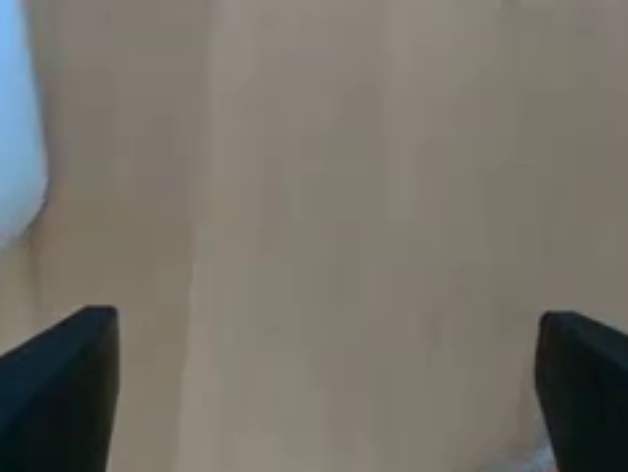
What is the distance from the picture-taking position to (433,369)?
0.235 meters

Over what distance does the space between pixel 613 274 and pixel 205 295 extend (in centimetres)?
10.8

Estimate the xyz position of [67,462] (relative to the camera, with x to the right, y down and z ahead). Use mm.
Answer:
(-25, 23, 85)

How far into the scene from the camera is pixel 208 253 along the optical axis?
240 millimetres

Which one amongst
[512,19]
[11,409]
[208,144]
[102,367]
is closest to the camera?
[11,409]

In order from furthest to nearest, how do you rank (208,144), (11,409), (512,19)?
1. (208,144)
2. (512,19)
3. (11,409)

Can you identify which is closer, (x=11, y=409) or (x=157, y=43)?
(x=11, y=409)

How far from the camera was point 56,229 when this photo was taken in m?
0.247

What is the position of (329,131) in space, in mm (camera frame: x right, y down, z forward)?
(4, -28, 226)

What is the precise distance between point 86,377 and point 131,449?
0.178 metres

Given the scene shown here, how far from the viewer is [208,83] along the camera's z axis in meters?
0.229

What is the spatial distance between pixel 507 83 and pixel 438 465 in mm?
104

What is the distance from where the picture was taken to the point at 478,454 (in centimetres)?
23.8

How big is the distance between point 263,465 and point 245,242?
0.066 m

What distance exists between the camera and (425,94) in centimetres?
22.0

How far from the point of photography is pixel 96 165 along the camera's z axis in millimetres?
240

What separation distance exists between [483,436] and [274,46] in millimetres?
118

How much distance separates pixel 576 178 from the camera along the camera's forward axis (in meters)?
0.218

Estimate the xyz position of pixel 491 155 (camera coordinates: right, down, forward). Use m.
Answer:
(0.044, -0.021, 0.220)

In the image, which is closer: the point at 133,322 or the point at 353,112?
the point at 353,112

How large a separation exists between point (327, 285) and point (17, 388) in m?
0.159

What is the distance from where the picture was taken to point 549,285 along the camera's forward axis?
22.5cm

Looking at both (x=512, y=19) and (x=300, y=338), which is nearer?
(x=512, y=19)
